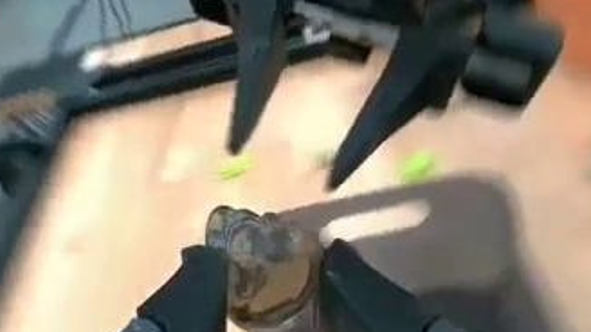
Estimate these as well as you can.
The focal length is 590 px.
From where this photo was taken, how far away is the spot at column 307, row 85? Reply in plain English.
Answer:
That's 60.5 cm.
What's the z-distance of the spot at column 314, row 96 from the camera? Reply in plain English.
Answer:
Close to 58.7 cm.
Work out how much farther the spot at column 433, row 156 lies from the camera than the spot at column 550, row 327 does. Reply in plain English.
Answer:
The spot at column 433, row 156 is farther by 18.9 cm.
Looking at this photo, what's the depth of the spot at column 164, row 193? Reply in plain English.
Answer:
51.6 cm from the camera.
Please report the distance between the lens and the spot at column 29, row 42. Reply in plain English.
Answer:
343.5 cm.
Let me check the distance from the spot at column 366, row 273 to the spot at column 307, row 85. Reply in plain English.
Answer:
About 51.9 cm, straight-line.
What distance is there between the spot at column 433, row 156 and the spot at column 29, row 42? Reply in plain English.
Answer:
The distance is about 351.8 cm.
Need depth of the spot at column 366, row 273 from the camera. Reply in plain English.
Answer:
About 9.5 cm from the camera.
